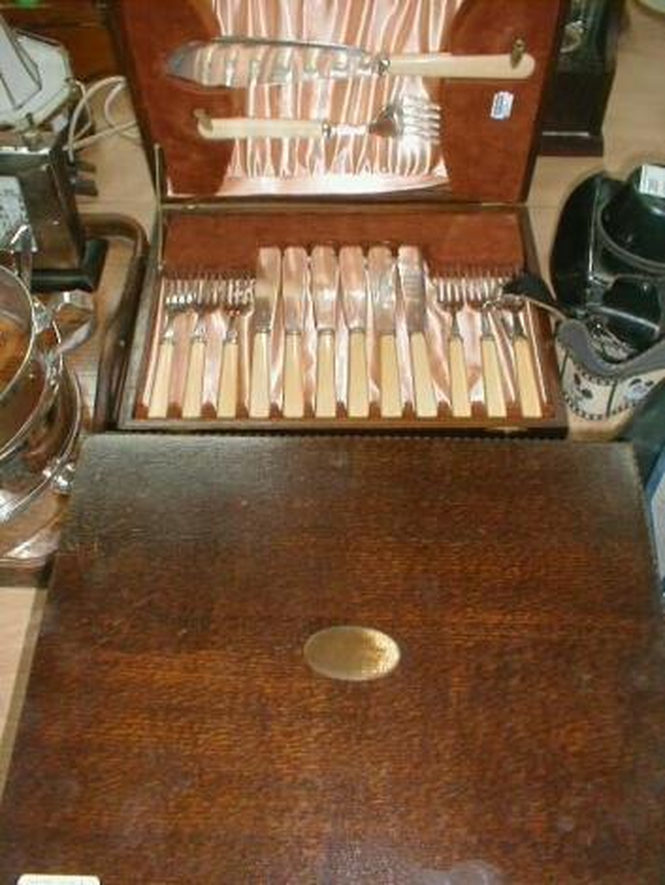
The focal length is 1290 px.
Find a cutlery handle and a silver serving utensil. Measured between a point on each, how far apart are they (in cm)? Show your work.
Cutlery handle: pixel (462, 66), depth: about 112.1 cm
Silver serving utensil: pixel (328, 63), depth: about 116.0 cm
Gap across the image: about 11.7 cm
Depth gap = 116.0 - 112.1 = 3.9 cm
Straight-line distance = sqrt(gap across the image^2 + depth gap^2) = sqrt(11.7^2 + 3.9^2) = 12.3 cm
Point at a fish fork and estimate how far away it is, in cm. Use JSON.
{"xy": [381, 127], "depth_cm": 120.0}
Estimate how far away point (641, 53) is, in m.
1.456
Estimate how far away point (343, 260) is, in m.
1.245
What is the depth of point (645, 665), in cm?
86.9
